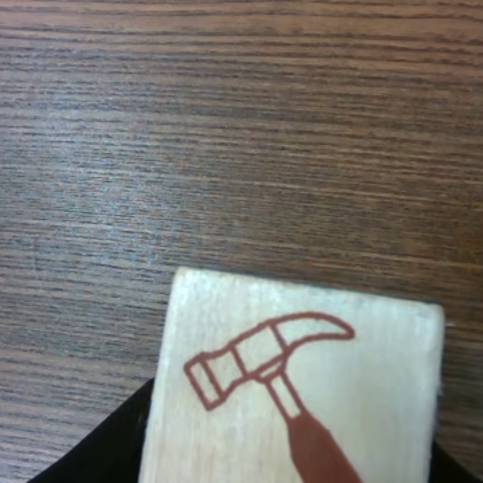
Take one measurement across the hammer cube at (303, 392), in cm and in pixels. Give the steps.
Physical span ≈ 4.1 cm
Opposite edges: (157, 374), (434, 408)
Span in pixels = sqrt((434 - 157)^2 + (408 - 374)^2) = 279 px
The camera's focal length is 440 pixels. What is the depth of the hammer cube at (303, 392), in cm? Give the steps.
Depth = focal length * physical span / span in pixels = 440 * 4.1 / 279 = 6.5 cm
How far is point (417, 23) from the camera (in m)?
0.112
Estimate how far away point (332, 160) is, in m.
0.110
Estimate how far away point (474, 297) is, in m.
0.101
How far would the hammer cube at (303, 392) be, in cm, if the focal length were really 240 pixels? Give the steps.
Depth = focal length * physical span / span in pixels = 240 * 4.1 / 279 = 3.5 cm
